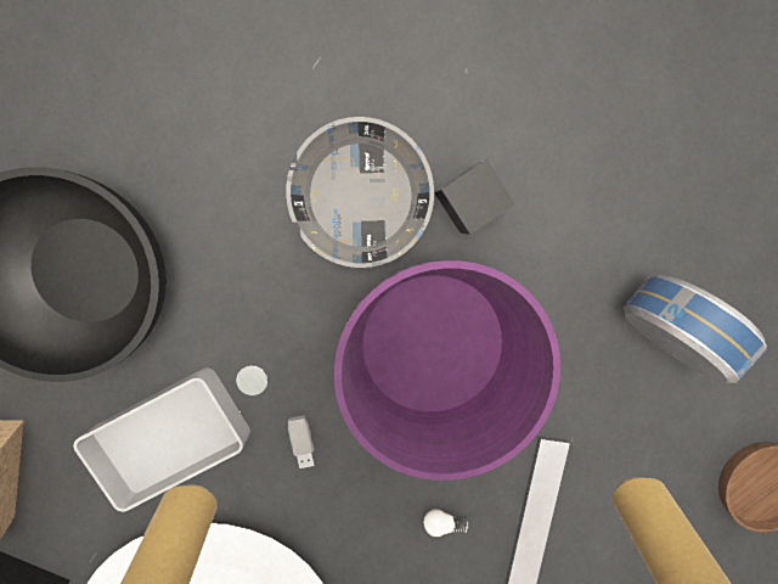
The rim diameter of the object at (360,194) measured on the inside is 0.094 m.
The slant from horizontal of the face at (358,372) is 76 deg.
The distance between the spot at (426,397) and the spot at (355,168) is 0.186 m.
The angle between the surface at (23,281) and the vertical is 59 deg.
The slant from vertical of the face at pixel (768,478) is 90 deg.
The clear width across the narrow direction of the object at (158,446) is 0.062 m.
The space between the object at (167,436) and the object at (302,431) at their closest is 0.031 m.
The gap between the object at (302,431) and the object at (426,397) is 0.053 m.
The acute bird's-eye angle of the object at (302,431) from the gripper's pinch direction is 80 deg.
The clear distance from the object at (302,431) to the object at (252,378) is 0.030 m.
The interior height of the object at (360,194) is 0.027 m.
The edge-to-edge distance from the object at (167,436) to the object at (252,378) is 0.010 m.
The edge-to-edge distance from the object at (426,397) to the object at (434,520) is 0.073 m.
